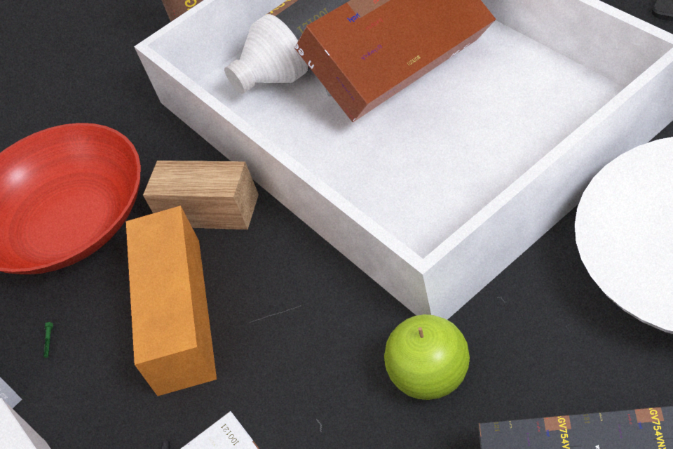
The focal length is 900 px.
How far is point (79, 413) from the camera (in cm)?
70.7
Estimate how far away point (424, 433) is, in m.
0.640
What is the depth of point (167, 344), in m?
0.671
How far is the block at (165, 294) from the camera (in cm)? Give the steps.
Real size ≈ 15.1 cm
Endpoints: (155, 213), (178, 390)
Apparent size = sqrt((178 - 155)^2 + (390 - 213)^2) = 178 px
Distance from the camera = focal length * real size / apparent size = 900 * 15.1 / 178 = 76.3 cm
